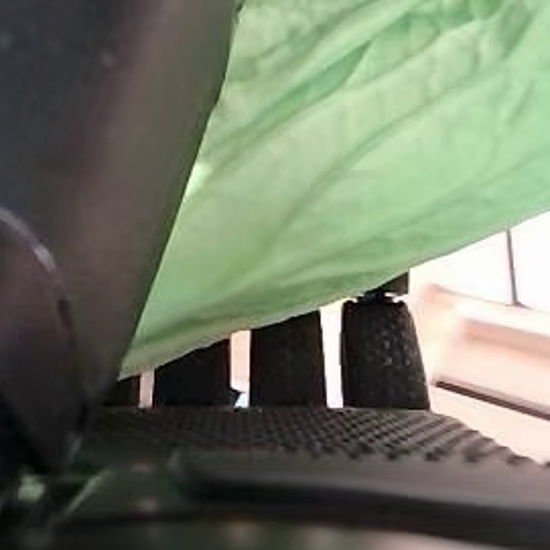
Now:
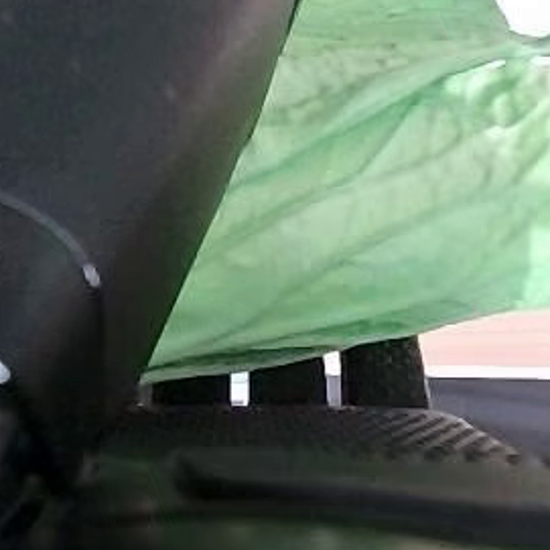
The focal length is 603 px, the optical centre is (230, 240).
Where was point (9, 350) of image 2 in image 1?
on the gripper
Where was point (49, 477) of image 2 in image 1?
on the gripper
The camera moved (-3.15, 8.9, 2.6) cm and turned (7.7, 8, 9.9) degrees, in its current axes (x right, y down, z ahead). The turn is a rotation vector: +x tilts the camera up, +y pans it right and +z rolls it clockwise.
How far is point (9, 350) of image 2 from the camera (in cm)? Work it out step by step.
Same point in image 1: it moves with the camera, so can't triangulate
Depth by eye ≈ 5.1 cm
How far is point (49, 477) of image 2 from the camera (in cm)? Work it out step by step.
Same point in image 1: it moves with the camera, so can't triangulate
Depth by eye ≈ 5.6 cm
